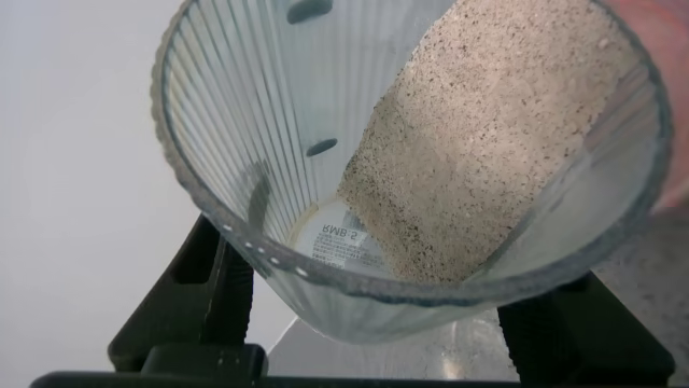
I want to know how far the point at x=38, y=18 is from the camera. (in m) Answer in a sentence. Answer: Looking through the camera, the point at x=38, y=18 is about 0.308 m away.
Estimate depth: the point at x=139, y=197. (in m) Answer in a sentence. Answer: From the lens, the point at x=139, y=197 is about 0.433 m away.
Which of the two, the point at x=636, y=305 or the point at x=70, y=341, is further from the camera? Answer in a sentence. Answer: Comparing the point at x=636, y=305 with the point at x=70, y=341, the object at greater depth is the point at x=70, y=341.
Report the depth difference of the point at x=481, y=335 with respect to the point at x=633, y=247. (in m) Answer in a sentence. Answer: Taking the point at x=633, y=247 as the reference, the point at x=481, y=335 is farther away by 0.098 m.
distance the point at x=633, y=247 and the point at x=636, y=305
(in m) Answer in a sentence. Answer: The point at x=633, y=247 and the point at x=636, y=305 are 0.038 m apart.
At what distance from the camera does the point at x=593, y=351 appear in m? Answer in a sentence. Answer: The distance from the camera to the point at x=593, y=351 is 0.067 m.
